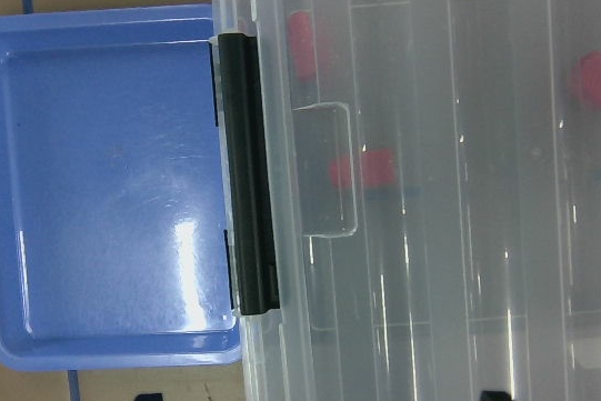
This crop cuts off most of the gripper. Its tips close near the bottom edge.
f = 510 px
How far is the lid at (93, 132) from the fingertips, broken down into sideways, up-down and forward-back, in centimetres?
Move 20.0 cm to the left, 9.9 cm up and 35.5 cm forward.
